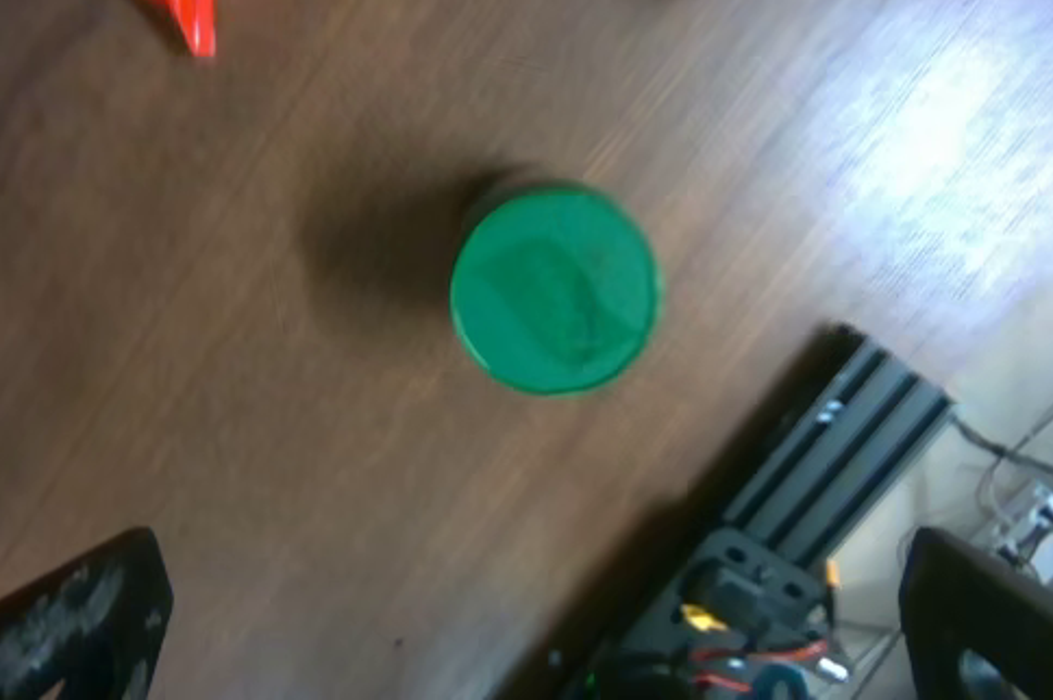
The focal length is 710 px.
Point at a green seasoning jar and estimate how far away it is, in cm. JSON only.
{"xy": [555, 275], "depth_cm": 21.6}
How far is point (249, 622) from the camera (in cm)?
33.4
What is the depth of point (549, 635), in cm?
34.9
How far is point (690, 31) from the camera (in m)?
0.279
